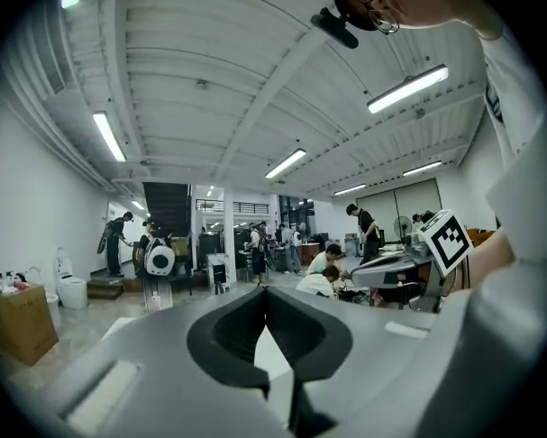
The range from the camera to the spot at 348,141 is 238 centimetres.
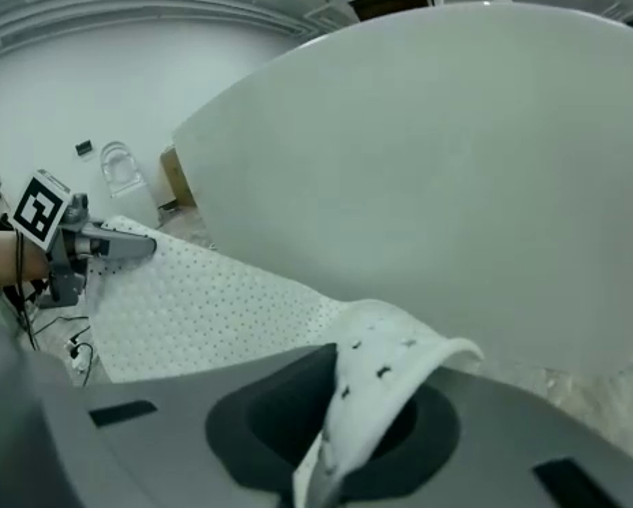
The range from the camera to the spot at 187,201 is 219 centimetres.
